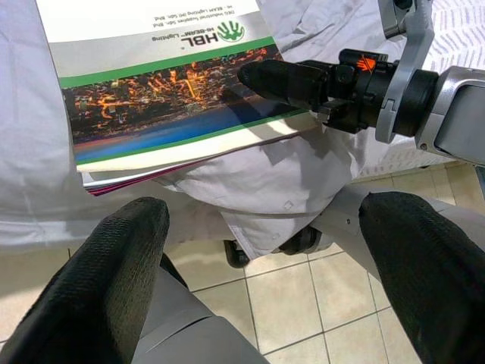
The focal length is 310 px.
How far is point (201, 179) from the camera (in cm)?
28.1
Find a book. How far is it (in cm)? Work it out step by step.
Position in the image: (157, 101)
Opposite edges: (64, 98), (276, 46)
Apparent size = sqrt((276 - 64)**2 + (98 - 46)**2) = 218 px
Real size ~ 20.1 cm
Depth = focal length * real size / apparent size = 310 * 20.1 / 218 = 28.6 cm
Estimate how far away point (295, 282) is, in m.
0.839
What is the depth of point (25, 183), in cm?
25.8
